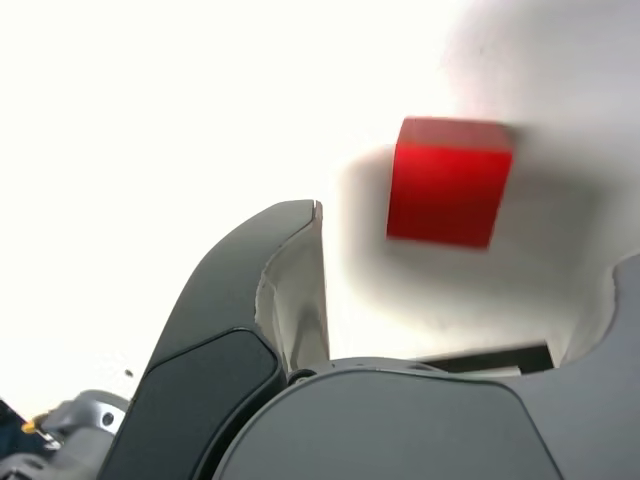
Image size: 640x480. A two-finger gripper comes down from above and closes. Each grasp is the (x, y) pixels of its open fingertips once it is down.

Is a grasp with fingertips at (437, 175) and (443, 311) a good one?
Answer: No

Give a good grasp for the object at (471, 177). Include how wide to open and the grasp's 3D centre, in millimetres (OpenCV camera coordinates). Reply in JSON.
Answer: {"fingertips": [[371, 163], [518, 174]], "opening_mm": 60, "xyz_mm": [52, -30, 163]}

